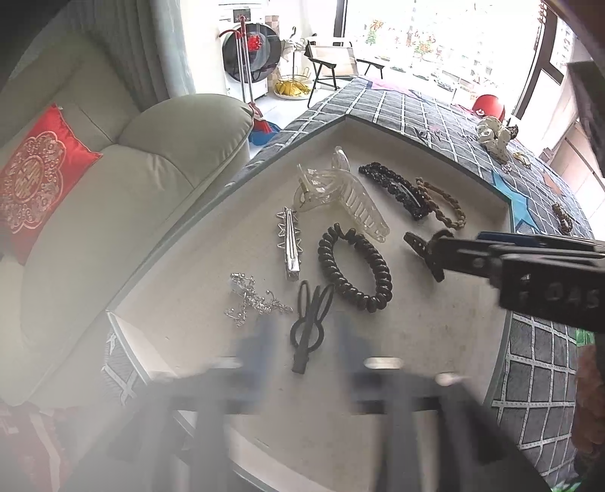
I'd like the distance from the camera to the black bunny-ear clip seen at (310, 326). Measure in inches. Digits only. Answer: 5.1
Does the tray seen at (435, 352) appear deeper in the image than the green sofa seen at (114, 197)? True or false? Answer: False
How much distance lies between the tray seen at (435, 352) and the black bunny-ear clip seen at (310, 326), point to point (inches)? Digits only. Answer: 3.3
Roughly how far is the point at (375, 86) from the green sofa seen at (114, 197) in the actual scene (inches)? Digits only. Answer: 23.9
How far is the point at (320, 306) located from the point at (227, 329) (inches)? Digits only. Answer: 2.3
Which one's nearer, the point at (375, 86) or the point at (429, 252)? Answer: point at (429, 252)
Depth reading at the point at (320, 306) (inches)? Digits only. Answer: 5.4
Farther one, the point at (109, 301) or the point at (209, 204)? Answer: point at (109, 301)
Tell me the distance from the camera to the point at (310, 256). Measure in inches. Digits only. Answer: 6.3
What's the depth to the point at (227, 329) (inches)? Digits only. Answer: 5.2
